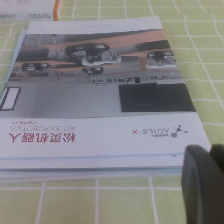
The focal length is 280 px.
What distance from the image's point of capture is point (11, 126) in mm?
284

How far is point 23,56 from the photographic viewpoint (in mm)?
382

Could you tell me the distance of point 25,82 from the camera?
0.338 meters

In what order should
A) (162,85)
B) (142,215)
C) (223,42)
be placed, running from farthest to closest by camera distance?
(223,42) > (162,85) > (142,215)

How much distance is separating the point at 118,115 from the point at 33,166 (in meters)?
0.103

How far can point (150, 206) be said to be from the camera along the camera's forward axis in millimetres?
236

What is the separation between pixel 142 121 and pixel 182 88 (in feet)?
0.245

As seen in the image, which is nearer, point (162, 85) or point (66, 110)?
point (66, 110)

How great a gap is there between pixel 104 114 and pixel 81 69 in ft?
0.291

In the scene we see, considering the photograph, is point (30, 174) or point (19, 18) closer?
point (30, 174)

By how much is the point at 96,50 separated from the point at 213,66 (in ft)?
0.534

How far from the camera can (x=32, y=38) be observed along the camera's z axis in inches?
16.50

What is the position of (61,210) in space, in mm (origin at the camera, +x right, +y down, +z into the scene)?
(-41, 81, 230)

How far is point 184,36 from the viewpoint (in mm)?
458

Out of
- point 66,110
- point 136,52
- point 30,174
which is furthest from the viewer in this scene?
point 136,52

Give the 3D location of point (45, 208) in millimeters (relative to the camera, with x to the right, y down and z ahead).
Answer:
(-55, 80, 231)

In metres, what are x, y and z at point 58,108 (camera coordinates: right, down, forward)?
(-0.058, -0.004, 0.308)

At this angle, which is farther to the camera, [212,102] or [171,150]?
[212,102]

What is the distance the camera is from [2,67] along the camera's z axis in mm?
379

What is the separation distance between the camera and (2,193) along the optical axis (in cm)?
23.9

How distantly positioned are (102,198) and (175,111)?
0.127 m

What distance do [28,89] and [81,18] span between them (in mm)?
219

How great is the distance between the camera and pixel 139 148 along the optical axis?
0.272 metres
